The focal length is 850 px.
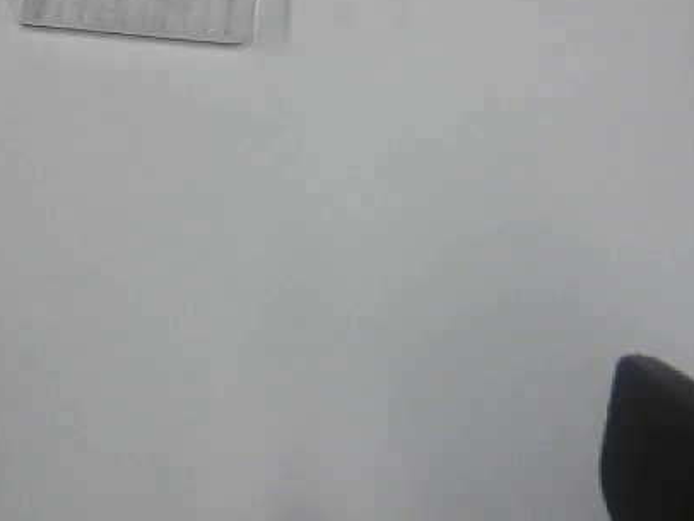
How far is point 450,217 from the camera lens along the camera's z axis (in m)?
0.40

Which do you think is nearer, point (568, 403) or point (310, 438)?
point (310, 438)

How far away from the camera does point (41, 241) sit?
14.21 inches

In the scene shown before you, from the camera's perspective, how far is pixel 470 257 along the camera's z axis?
390 mm

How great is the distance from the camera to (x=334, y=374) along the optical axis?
0.35m

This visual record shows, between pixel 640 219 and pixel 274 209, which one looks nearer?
pixel 274 209

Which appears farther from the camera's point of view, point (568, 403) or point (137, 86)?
point (137, 86)

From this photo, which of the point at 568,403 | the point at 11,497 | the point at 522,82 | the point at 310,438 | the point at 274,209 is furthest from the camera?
the point at 522,82

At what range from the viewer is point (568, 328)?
1.243 feet

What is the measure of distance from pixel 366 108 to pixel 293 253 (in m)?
0.09

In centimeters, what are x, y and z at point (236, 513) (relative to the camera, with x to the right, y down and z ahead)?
(-4.0, 9.2, 31.9)

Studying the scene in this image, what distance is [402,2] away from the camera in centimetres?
46.8

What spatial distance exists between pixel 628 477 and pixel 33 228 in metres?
0.30

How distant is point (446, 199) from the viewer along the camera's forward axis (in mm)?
404

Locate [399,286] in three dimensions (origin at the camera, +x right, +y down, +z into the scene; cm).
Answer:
(2.3, 1.1, 37.7)

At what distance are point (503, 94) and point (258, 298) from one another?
0.576 feet

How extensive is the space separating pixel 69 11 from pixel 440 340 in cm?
24.0

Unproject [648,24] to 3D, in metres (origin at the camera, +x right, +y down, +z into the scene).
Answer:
(0.169, -0.133, 0.486)

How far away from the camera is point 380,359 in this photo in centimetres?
35.8

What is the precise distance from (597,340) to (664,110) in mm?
148

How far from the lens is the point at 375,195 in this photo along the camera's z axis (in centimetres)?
39.9

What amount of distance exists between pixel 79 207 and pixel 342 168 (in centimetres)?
12.3

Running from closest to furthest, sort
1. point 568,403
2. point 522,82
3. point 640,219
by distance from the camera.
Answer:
point 568,403, point 640,219, point 522,82
